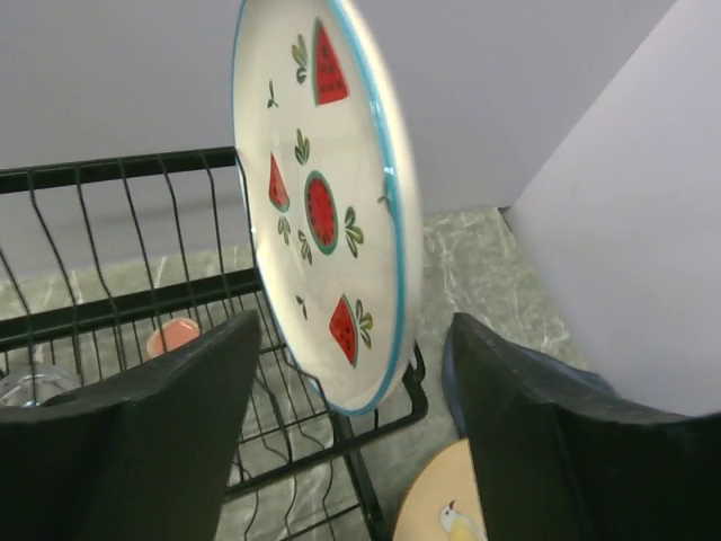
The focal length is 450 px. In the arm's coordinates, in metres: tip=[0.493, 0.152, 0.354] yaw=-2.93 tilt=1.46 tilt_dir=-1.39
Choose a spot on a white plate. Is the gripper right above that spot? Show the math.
White plate: pixel (327, 113)
Spot straight below the gripper: (323, 398)
Offset right in the picture ≈ -0.016 m
Offset up in the picture ≈ 0.079 m
Picture right, in the arm's axes = (cos(yaw), sin(yaw)) = (cos(-2.93), sin(-2.93)) = (-0.978, -0.210)
Picture up, in the arm's axes = (-sin(yaw), cos(yaw)) = (0.210, -0.978)
Move = offset right * picture right + offset up * picture up = -0.016 * (-0.978, -0.210) + 0.079 * (0.210, -0.978) = (0.032, -0.074) m
Goal = tip + move = (0.493, 0.152) + (0.032, -0.074) = (0.525, 0.078) m
Distance to move = sqrt(0.032^2 + (-0.074)^2) = 0.081 m
Lined up (within 0.02 m)? 0.081 >= 0.02, so no
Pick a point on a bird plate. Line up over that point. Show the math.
Bird plate: pixel (442, 507)
Spot straight below the gripper: (323, 398)
Offset right in the picture ≈ 0.146 m
Offset up in the picture ≈ -0.027 m
Picture right, in the arm's axes = (cos(yaw), sin(yaw)) = (cos(-2.93), sin(-2.93)) = (-0.978, -0.210)
Picture up, in the arm's axes = (-sin(yaw), cos(yaw)) = (0.210, -0.978)
Move = offset right * picture right + offset up * picture up = 0.146 * (-0.978, -0.210) + (-0.027) * (0.210, -0.978) = (-0.148, -0.004) m
Goal = tip + move = (0.493, 0.152) + (-0.148, -0.004) = (0.345, 0.148) m
Distance to move = sqrt((-0.148)^2 + (-0.004)^2) = 0.148 m
Lined up before moving (within 0.02 m)? 0.148 >= 0.02, so no
